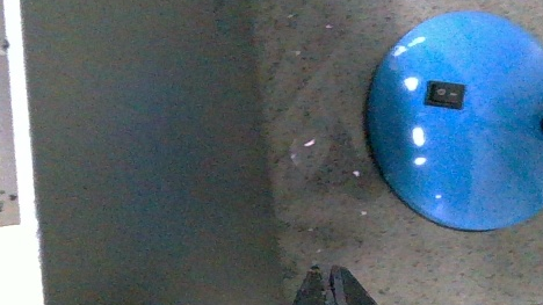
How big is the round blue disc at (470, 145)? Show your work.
Physical span ~ 14.1 cm
Edges: (470, 12), (470, 230)
Apparent span = 230 - 12 = 218 px
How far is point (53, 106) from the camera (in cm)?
7.4
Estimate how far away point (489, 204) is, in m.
0.28
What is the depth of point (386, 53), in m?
0.30
